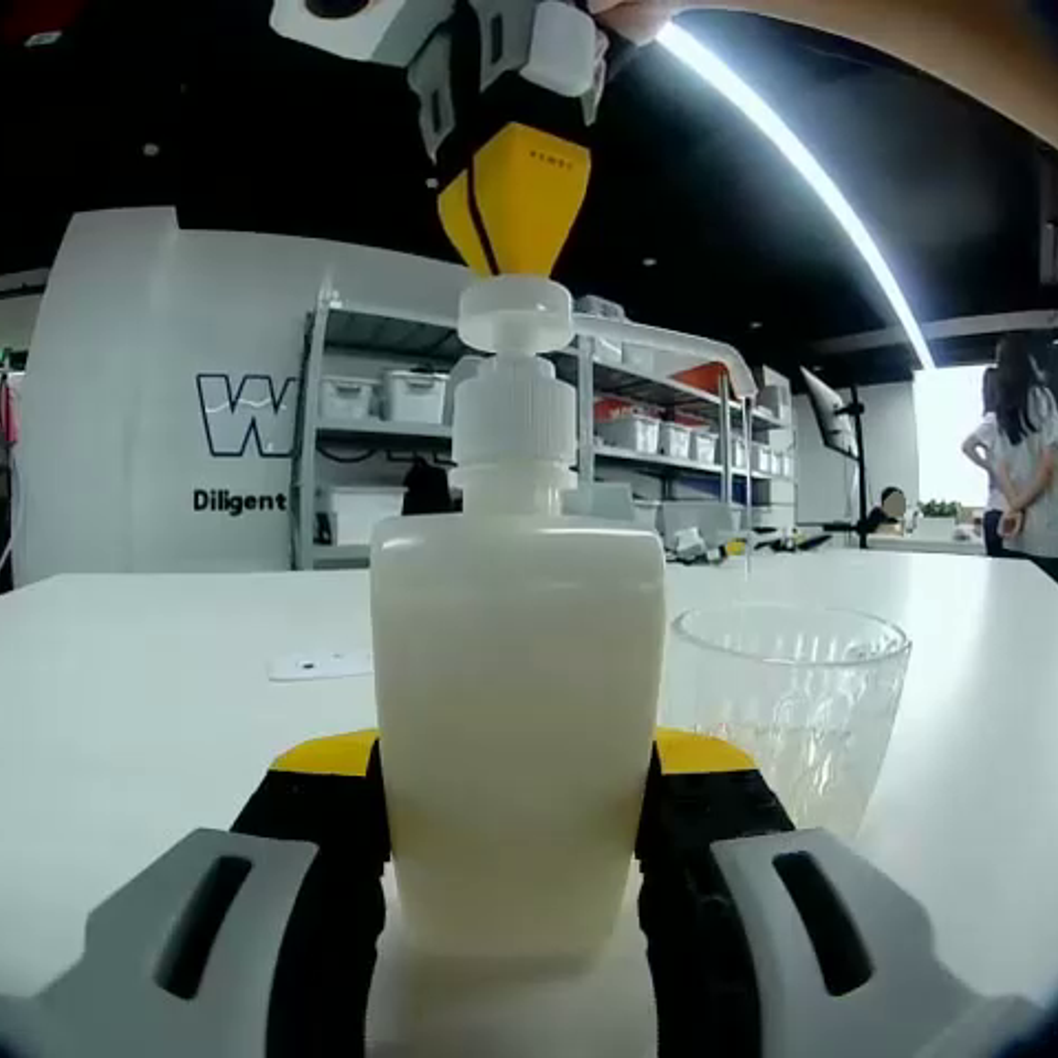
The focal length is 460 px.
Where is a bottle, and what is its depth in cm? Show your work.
Pixel: (514, 611)
Endpoints: (373, 617), (664, 617)
Apparent size = 664 - 373 = 291 px
Real size ≈ 5.5 cm
Distance = focal length · real size / apparent size = 460 · 5.5 / 291 = 8.7 cm
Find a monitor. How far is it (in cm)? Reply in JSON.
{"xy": [838, 428], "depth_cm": 159.2}
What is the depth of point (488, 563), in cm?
7.9
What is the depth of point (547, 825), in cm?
8.1
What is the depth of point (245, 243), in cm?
199.1
